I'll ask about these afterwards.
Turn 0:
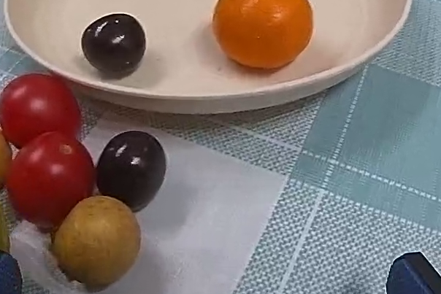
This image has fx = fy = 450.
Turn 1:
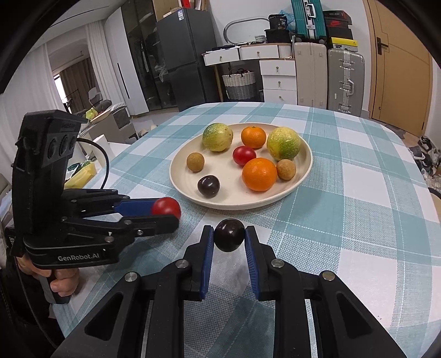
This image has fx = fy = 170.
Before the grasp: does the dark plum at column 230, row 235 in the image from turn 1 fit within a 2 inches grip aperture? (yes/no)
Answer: yes
